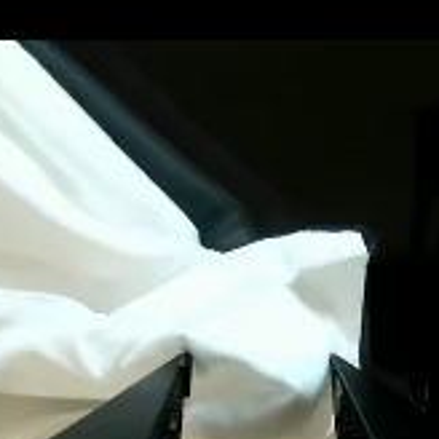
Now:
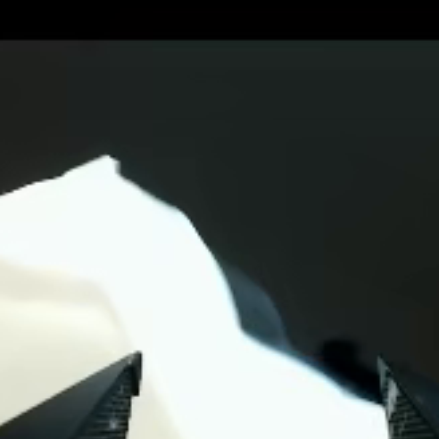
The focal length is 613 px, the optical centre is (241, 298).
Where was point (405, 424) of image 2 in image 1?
on the gripper
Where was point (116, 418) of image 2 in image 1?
on the gripper
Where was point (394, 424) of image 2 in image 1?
on the gripper
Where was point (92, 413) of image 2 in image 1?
on the gripper
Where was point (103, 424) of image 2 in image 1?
on the gripper
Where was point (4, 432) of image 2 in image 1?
on the gripper
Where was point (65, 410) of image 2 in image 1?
on the gripper
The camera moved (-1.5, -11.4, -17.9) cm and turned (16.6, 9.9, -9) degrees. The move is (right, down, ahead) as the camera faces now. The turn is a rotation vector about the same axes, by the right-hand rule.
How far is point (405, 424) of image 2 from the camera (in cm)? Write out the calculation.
In image 1: it moves with the camera, so can't triangulate
Estimated depth ≈ 14.3 cm
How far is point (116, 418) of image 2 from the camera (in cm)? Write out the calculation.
In image 1: it moves with the camera, so can't triangulate
Estimated depth ≈ 14.6 cm
